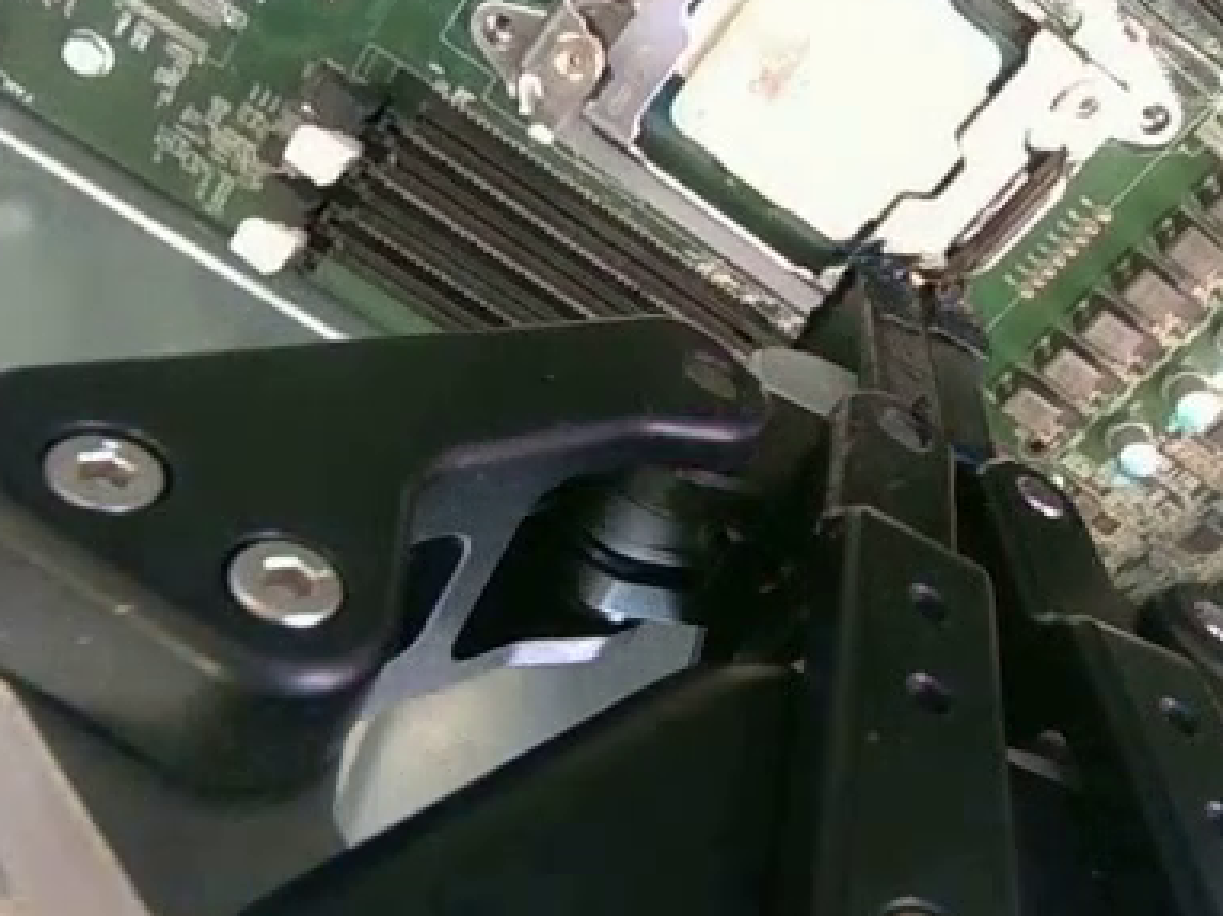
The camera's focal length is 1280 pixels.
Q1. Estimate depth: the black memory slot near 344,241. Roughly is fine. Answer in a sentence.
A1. The image puts the black memory slot near 344,241 at a depth of 22 centimetres.

